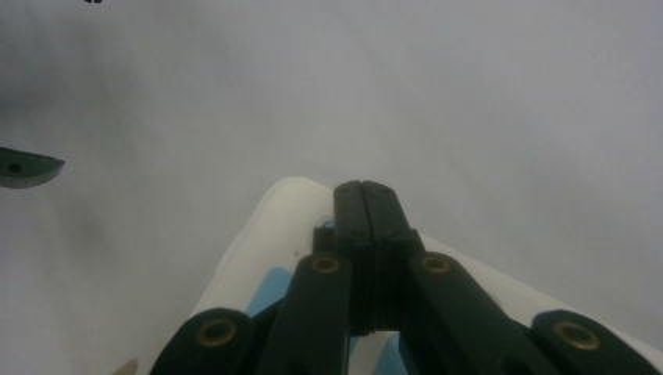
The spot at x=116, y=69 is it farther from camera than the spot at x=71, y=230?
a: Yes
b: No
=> a: Yes
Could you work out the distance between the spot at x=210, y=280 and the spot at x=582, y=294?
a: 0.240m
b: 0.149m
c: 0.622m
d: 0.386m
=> b: 0.149m
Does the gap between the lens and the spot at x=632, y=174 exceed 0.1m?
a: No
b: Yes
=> b: Yes
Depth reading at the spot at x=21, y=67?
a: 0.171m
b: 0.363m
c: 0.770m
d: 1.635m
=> a: 0.171m
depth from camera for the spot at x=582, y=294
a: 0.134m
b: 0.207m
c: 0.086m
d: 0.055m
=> a: 0.134m
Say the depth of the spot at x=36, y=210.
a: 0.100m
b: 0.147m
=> b: 0.147m
